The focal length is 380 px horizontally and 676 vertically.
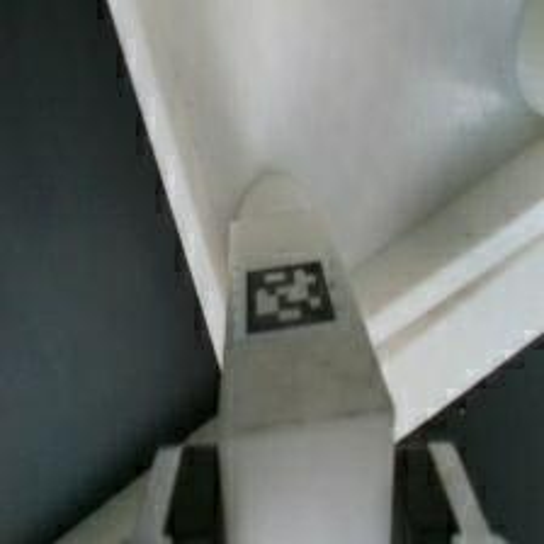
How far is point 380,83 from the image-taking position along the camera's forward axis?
0.14m

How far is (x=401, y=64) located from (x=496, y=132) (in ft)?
0.14

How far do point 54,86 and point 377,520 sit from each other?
0.14 metres

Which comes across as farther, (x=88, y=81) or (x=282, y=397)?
(x=88, y=81)

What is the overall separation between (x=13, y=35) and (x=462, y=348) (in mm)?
171

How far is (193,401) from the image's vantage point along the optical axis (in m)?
0.17

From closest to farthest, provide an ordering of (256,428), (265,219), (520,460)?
(256,428)
(265,219)
(520,460)

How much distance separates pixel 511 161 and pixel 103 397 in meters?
0.18

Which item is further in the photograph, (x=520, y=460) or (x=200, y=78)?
(x=520, y=460)

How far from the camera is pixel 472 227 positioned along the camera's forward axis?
14.1 centimetres

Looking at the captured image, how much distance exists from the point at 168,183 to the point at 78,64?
48mm

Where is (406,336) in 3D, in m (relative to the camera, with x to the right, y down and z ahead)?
(0.047, 0.014, 0.138)

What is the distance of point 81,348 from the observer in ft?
0.53

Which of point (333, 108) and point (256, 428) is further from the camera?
point (333, 108)

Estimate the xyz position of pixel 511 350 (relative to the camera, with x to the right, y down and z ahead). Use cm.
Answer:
(8.7, 1.7, 14.2)

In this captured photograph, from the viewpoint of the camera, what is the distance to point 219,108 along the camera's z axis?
0.14 m

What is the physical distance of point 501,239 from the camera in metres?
0.13

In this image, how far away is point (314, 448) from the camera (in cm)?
6.8

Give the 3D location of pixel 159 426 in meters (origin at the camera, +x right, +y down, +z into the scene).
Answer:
(-0.052, 0.040, 0.170)

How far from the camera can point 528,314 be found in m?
0.14

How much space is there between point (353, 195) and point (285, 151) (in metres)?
0.03

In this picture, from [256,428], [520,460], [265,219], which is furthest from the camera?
[520,460]

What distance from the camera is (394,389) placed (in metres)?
0.14
